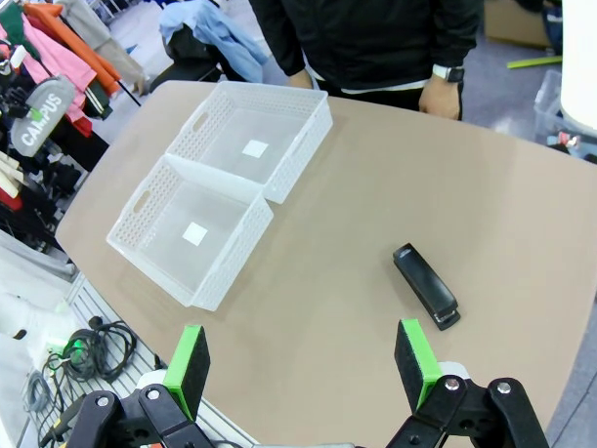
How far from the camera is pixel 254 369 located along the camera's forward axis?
1.599 feet

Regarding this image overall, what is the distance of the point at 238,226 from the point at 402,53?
46.7 centimetres

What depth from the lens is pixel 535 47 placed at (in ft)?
5.458

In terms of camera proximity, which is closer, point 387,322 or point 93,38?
point 387,322

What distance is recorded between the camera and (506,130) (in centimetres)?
152.0

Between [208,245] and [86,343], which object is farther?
[86,343]

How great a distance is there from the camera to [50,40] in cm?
137.2

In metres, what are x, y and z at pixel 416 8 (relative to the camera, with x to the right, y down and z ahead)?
(0.214, -0.392, 0.536)

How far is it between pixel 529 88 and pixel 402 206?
66.16 inches

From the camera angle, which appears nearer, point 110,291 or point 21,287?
point 110,291

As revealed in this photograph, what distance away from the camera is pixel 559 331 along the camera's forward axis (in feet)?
1.156

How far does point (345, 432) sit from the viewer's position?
0.400m

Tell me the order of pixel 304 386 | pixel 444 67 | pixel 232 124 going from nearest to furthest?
pixel 304 386
pixel 444 67
pixel 232 124

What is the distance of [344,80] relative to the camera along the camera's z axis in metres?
0.745

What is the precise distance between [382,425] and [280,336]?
7.61 inches

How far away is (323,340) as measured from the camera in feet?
1.551

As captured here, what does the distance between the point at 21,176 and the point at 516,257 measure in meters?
2.020

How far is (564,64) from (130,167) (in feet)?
3.478

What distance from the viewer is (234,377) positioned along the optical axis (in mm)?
493

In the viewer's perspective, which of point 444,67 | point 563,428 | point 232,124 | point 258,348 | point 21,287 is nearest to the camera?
point 258,348

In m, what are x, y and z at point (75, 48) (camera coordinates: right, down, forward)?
(-1.261, -1.006, 1.559)

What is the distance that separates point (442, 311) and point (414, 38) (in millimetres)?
512

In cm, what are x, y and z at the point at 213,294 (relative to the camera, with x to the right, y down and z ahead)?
(-13.3, 10.9, 53.6)
